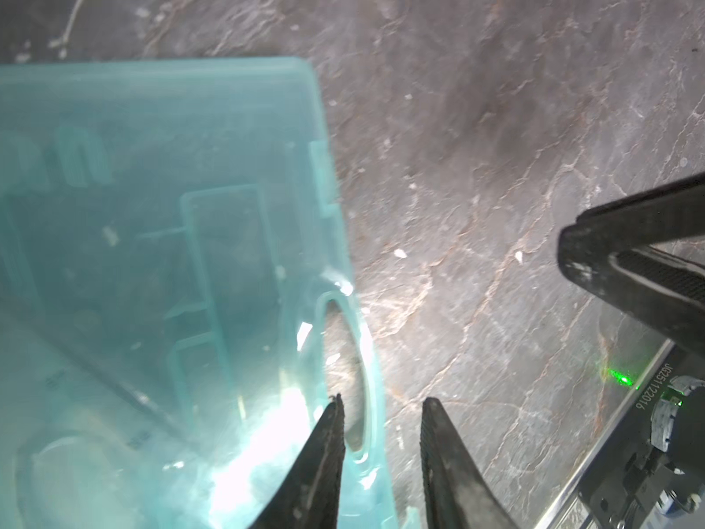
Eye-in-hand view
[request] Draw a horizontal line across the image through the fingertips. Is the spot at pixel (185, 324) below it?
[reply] No.
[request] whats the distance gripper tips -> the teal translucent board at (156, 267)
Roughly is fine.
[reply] The fingertips are 4 in from the teal translucent board at (156, 267).
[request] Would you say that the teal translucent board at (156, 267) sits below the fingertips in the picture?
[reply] No.
